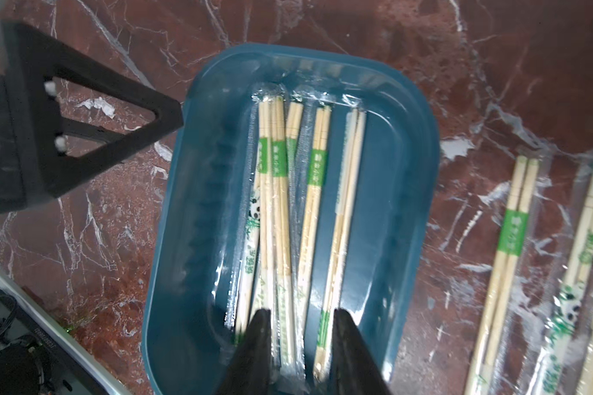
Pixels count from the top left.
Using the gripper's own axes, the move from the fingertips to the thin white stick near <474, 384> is 12cm right, 14cm down and 5cm forward.
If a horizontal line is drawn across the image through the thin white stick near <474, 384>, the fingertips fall above it.
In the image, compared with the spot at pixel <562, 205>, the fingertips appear lower.
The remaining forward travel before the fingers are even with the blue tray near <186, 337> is 9cm.
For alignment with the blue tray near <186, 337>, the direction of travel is left.
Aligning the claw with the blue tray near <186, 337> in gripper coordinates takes 10cm left and 15cm down.
